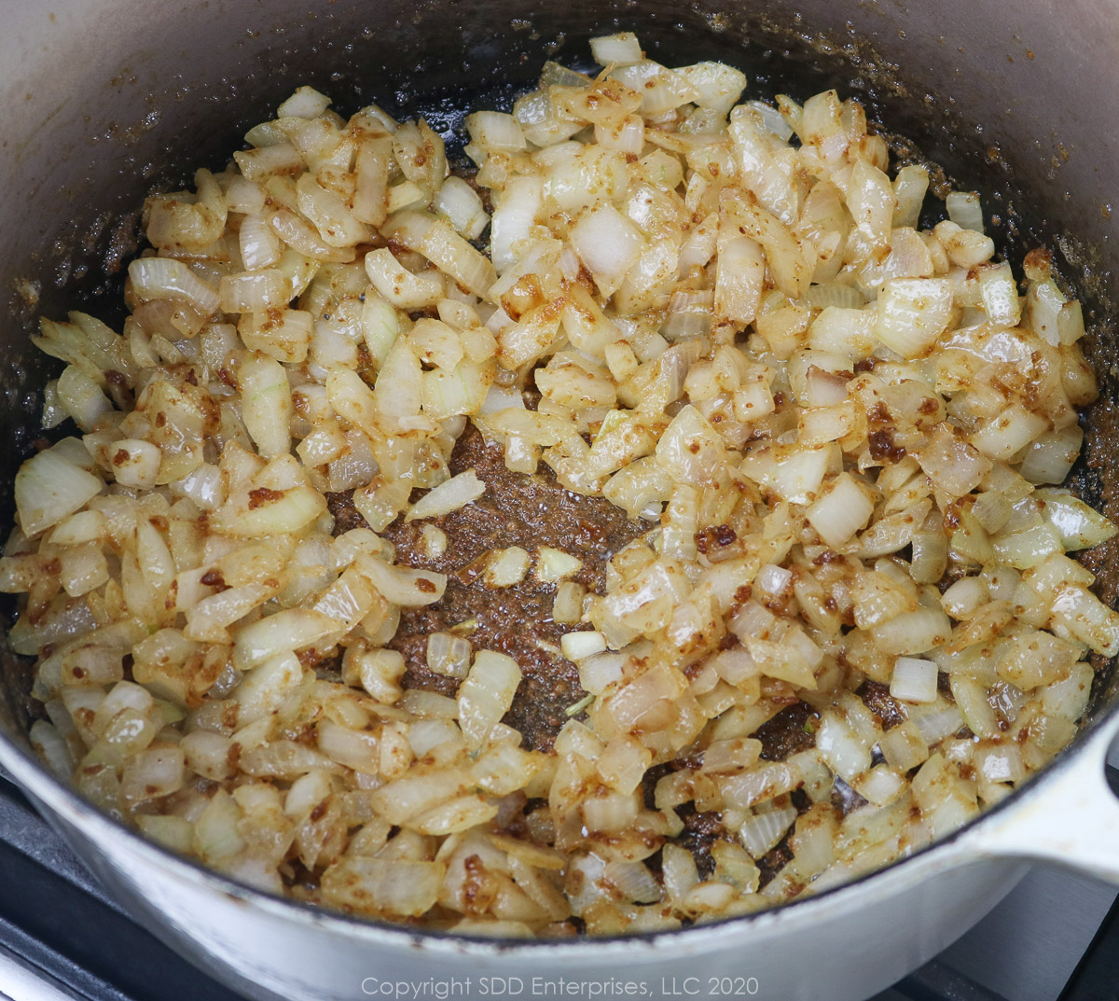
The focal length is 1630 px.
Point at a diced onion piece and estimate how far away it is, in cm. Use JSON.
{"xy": [267, 404], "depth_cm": 34.3}
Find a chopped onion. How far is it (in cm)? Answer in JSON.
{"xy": [448, 496], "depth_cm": 34.4}
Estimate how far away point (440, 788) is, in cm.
30.5
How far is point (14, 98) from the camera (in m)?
0.318
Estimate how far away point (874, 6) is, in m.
0.351
